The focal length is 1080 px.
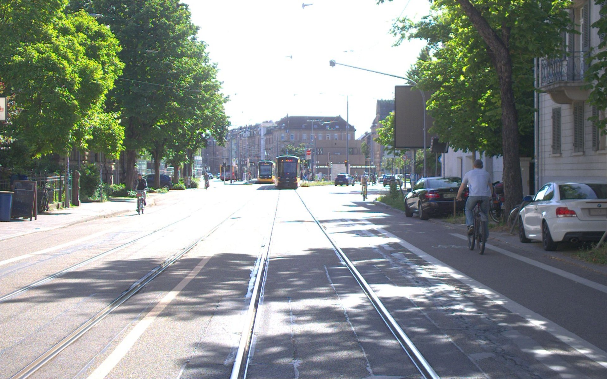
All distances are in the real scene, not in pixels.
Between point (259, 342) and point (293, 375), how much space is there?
1.92m

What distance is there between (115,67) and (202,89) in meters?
24.2

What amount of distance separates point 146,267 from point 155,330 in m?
7.02

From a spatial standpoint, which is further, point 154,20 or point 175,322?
point 154,20

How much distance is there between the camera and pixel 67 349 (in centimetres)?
956

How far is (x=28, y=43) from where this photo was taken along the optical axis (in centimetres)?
4209

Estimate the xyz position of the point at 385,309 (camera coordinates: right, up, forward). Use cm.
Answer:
(96, -141, 1236)

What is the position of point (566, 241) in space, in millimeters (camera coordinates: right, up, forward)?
(5064, -1052, 20686)

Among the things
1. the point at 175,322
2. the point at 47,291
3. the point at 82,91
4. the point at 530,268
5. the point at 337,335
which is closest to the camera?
the point at 337,335

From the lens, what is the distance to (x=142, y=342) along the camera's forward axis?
9.69 m

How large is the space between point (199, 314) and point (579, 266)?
8.75 m

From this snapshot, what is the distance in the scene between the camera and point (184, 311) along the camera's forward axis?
39.1ft

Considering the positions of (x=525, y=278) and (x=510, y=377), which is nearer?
(x=510, y=377)

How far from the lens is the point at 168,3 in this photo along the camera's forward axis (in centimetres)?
7006

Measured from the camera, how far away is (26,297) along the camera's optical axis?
43.7ft

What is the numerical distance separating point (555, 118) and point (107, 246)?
2338 centimetres

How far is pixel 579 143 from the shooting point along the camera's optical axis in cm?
3804

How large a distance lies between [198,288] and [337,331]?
4124 mm

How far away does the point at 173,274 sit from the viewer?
16.2m

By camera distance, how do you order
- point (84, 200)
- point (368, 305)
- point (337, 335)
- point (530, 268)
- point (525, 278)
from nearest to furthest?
point (337, 335)
point (368, 305)
point (525, 278)
point (530, 268)
point (84, 200)

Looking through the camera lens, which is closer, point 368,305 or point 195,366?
point 195,366

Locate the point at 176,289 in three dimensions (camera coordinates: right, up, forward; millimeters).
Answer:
(-1634, -1342, 14152)

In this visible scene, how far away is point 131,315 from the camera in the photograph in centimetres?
1151
